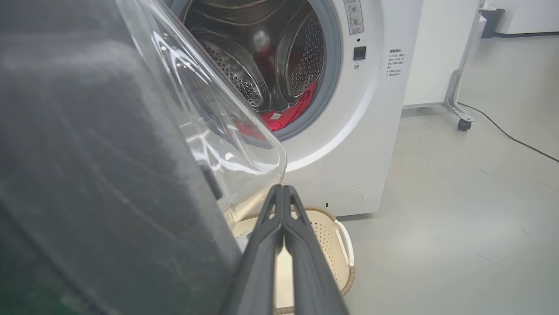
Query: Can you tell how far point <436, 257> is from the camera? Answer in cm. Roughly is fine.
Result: 53 centimetres.
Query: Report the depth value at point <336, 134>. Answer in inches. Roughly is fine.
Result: 18 inches.
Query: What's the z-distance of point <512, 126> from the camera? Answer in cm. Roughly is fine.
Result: 95 centimetres.
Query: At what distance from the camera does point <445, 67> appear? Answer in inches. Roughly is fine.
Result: 37 inches.
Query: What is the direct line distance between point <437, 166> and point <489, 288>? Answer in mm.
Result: 459 millimetres.
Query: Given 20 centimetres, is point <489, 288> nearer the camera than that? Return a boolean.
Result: False
